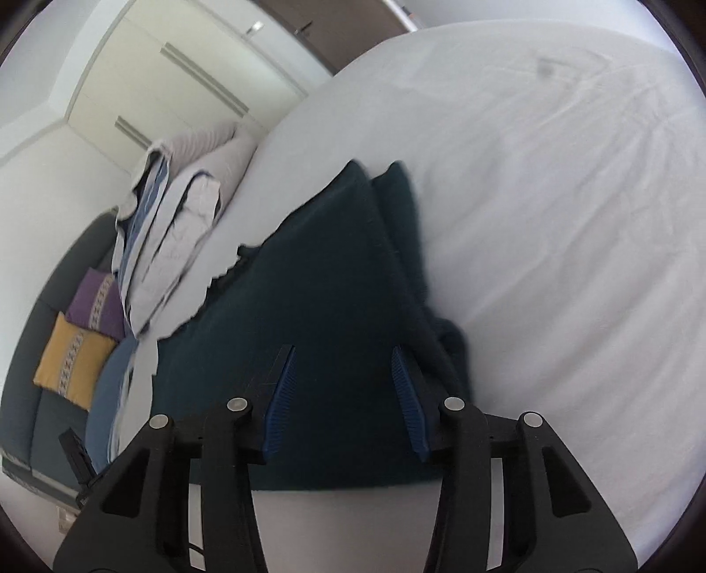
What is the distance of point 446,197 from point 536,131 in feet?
0.275

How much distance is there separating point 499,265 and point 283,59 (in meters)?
2.398

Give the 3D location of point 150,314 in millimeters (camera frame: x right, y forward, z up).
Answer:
(-652, 723, -90)

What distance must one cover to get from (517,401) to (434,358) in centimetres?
4.0

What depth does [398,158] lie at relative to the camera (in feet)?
0.722

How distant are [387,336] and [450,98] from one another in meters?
0.244

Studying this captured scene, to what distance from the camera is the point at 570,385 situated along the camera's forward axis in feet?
0.232

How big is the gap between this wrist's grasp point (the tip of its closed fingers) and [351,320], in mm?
29

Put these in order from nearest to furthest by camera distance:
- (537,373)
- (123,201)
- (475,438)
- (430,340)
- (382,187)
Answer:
1. (475,438)
2. (537,373)
3. (430,340)
4. (382,187)
5. (123,201)

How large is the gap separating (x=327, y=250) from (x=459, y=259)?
0.097 m

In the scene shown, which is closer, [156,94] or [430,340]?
[430,340]

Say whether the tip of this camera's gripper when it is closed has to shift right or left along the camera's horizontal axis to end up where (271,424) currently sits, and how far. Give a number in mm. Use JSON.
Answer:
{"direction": "left", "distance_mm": 24}

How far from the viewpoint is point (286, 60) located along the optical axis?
5.237 feet

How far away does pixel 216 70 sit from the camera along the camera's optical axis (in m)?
1.365

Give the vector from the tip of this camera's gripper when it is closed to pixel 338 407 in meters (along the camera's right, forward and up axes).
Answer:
(-0.007, 0.005, -0.027)

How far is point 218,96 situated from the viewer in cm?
152.6

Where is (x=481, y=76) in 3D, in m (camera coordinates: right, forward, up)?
(0.140, 0.200, 0.223)

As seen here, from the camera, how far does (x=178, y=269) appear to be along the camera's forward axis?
65.4cm

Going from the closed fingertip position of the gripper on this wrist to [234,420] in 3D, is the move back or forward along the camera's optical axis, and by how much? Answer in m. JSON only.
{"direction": "back", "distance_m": 0.062}

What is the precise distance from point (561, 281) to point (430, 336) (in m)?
0.064

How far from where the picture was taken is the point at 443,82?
243 mm

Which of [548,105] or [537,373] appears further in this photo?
[548,105]

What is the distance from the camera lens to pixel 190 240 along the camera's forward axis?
0.625 m

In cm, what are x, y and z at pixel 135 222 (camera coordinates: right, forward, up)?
(-66.6, 64.6, 20.2)

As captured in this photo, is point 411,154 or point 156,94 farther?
point 156,94

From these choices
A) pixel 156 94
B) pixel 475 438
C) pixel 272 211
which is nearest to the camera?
pixel 475 438

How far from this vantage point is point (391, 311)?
14.1 cm
